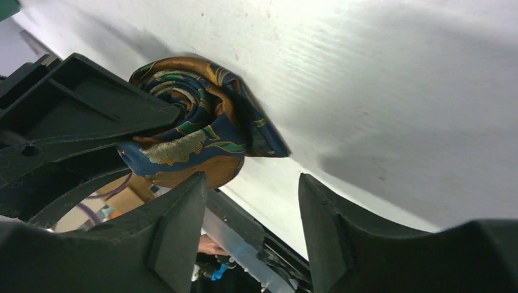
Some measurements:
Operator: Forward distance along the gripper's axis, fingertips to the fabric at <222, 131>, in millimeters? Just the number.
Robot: 22
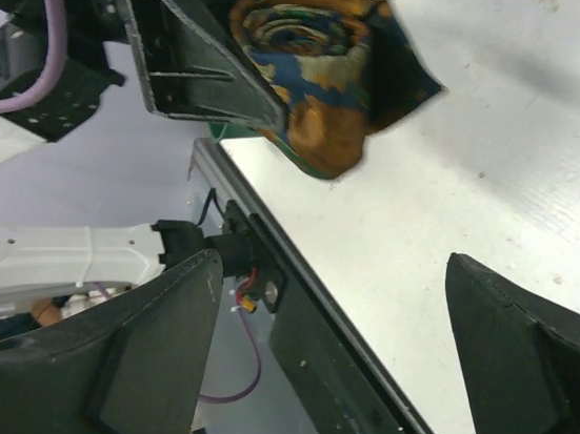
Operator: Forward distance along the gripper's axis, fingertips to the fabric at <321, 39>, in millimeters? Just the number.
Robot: 114
